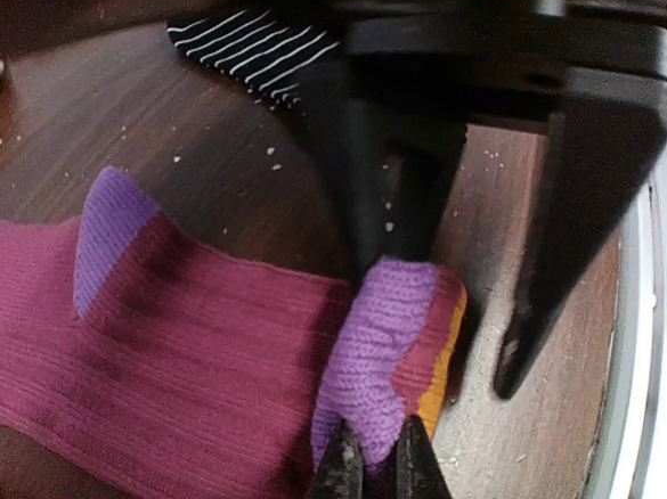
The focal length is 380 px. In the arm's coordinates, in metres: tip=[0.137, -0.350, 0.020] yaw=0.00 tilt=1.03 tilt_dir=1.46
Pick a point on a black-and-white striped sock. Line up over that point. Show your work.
Black-and-white striped sock: at (257, 55)
Going straight down, the gripper lands at: (371, 436)
Gap right in the picture ≈ -0.067 m
Gap up in the picture ≈ 0.176 m
Picture right, in the arm's axes = (cos(yaw), sin(yaw)) = (cos(0.00), sin(0.00)) = (1.000, 0.000)
Picture up, in the arm's axes = (-sin(yaw), cos(yaw)) = (0.000, 1.000)
Move = gap right × picture right + gap up × picture up = -0.067 × (1.000, 0.000) + 0.176 × (0.000, 1.000) = (-0.067, 0.176) m
Target = tip + move = (0.137, -0.350) + (-0.067, 0.176) = (0.070, -0.174) m
Distance to move = √((-0.067)² + 0.176²) = 0.188 m
Lined up to begin with (within 0.02 m)? 0.188 ≥ 0.02, so no
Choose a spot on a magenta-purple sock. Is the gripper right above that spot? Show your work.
Magenta-purple sock: at (172, 351)
Going straight down, the gripper lands at: (371, 436)
Gap right in the picture ≈ -0.062 m
Gap up in the picture ≈ 0.018 m
Picture right, in the arm's axes = (cos(yaw), sin(yaw)) = (cos(0.00), sin(0.00)) = (1.000, 0.000)
Picture up, in the arm's axes = (-sin(yaw), cos(yaw)) = (0.000, 1.000)
Move = gap right × picture right + gap up × picture up = -0.062 × (1.000, 0.000) + 0.018 × (0.000, 1.000) = (-0.062, 0.018) m
Target = tip + move = (0.137, -0.350) + (-0.062, 0.018) = (0.075, -0.332) m
Distance to move = √((-0.062)² + 0.018²) = 0.065 m
Lined up (within 0.02 m)? 0.065 ≥ 0.02, so no
